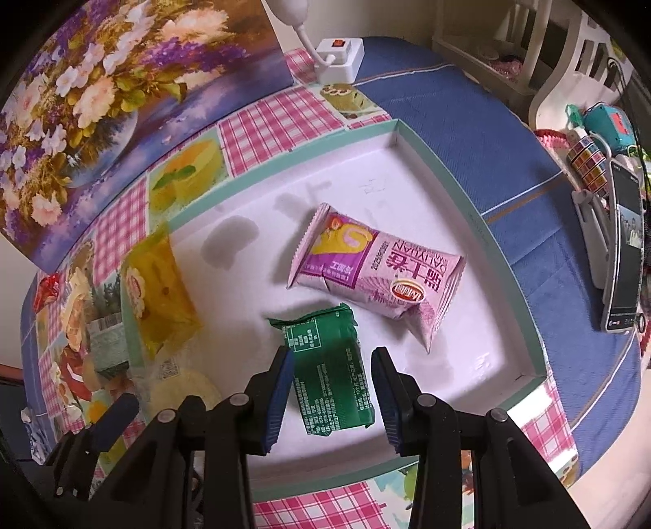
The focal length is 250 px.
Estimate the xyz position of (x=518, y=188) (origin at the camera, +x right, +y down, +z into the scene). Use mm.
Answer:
(179, -93, 172)

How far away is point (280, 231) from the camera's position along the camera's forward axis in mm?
191

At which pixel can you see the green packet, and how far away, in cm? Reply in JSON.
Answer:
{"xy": [332, 374], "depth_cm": 13.5}

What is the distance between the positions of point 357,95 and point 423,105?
77mm

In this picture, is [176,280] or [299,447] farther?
[176,280]

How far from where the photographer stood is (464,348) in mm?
150

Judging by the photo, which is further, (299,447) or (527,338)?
(299,447)

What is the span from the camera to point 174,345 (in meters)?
0.163

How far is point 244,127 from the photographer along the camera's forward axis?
0.777ft

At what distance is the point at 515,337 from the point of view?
140mm

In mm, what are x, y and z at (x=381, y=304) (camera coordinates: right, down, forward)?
(28, 10, 136)

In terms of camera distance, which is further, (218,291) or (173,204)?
(173,204)

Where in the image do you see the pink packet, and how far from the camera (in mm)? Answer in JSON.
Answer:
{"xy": [379, 277], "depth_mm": 131}

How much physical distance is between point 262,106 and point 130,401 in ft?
1.099

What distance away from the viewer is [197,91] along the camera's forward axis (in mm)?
206

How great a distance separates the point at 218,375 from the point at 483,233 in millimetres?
219

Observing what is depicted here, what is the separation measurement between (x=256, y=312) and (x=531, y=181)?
28.4cm

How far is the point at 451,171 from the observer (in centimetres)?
18.6

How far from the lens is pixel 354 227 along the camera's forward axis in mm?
145

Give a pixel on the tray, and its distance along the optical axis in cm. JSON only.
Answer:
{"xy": [501, 262], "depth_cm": 13.7}
